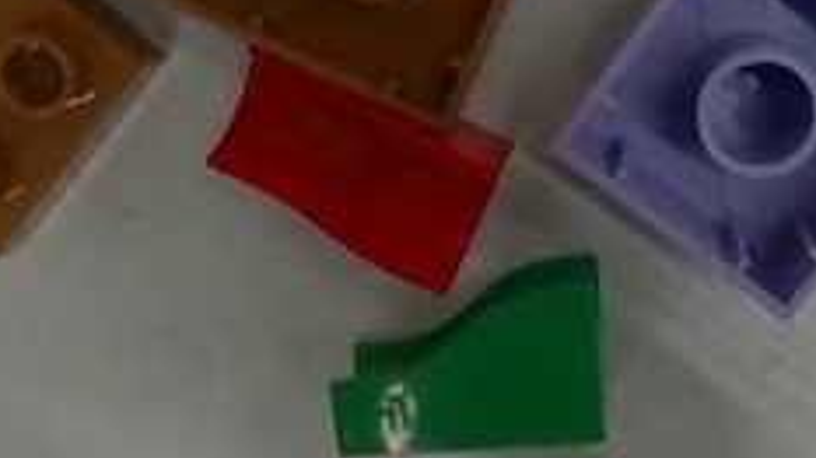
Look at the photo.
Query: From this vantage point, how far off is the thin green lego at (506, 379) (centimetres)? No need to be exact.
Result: approximately 16 centimetres
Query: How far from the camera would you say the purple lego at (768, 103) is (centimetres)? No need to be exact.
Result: approximately 14 centimetres
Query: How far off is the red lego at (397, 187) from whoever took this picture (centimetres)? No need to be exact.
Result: approximately 15 centimetres
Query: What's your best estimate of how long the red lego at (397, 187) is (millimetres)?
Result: approximately 31 millimetres
